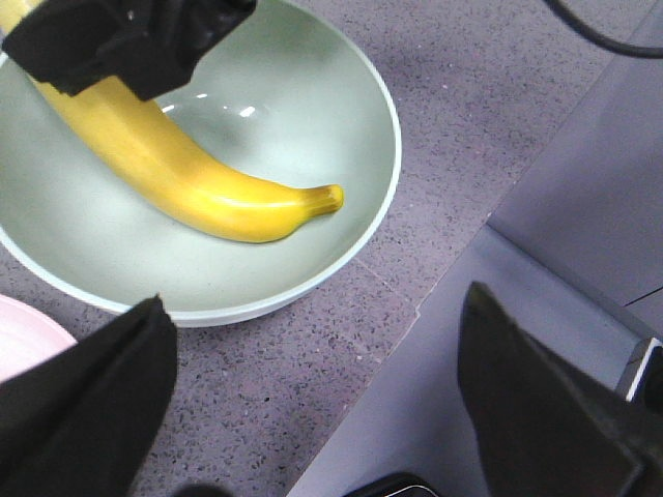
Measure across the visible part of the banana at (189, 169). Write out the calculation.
Actual size: about 14.0 cm
Endpoints: (48, 101), (301, 223)
Size in the image = sqrt((301 - 48)^2 + (223 - 101)^2) = 281 px
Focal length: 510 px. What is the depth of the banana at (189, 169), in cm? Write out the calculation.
Depth = focal length * actual size / size in the image = 510 * 14.0 / 281 = 25.4 cm
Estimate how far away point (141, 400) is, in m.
0.094
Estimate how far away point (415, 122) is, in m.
0.393
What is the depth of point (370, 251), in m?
0.331
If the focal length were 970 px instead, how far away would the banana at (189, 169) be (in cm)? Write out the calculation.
Depth = focal length * actual size / size in the image = 970 * 14.0 / 281 = 48.3 cm
